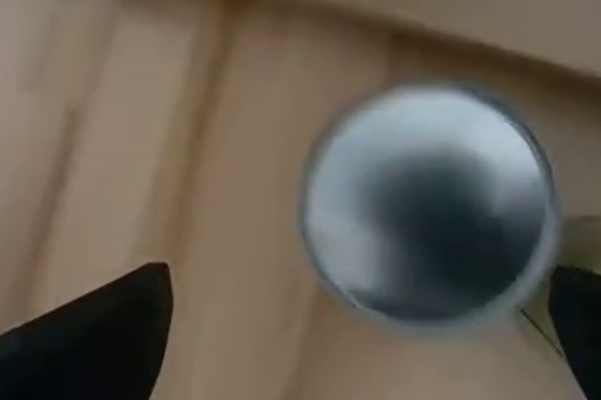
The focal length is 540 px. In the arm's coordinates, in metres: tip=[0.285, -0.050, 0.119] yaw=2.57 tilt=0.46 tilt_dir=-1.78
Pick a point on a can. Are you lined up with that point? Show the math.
Can: pixel (427, 203)
Where the gripper would land: (382, 282)
Gap right in the picture ≈ 0.012 m
Gap up in the picture ≈ 0.020 m
Picture right, in the arm's axes = (cos(yaw), sin(yaw)) = (cos(2.57), sin(2.57)) = (-0.841, 0.541)
Picture up, in the arm's axes = (-sin(yaw), cos(yaw)) = (-0.541, -0.841)
Move = gap right × picture right + gap up × picture up = 0.012 × (-0.841, 0.541) + 0.020 × (-0.541, -0.841) = (-0.021, -0.010) m
Goal = tip + move = (0.285, -0.050) + (-0.021, -0.010) = (0.264, -0.060) m
Distance to move = √((-0.021)² + (-0.010)²) = 0.023 m
Lined up (within 0.02 m)? 0.023 ≥ 0.02, so no
